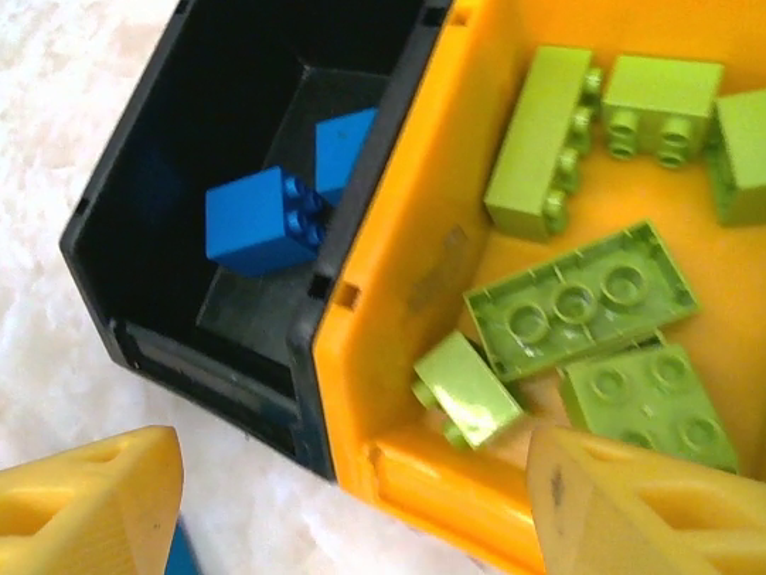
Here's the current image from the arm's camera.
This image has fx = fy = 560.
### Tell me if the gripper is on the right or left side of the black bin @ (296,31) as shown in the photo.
Right

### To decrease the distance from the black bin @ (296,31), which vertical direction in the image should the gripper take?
Up

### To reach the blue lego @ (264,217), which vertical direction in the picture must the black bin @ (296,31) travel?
Down

